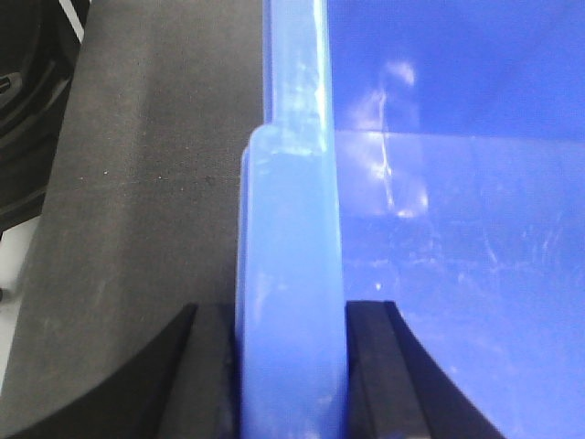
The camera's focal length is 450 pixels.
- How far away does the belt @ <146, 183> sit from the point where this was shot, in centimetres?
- about 42.7 centimetres
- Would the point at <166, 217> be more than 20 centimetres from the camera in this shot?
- yes
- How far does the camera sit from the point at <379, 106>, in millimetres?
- about 293 millimetres
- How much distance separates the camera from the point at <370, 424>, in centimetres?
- about 7.0 centimetres
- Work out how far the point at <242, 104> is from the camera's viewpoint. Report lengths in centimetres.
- about 46.7 centimetres
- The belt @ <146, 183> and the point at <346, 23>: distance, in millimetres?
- about 269 millimetres
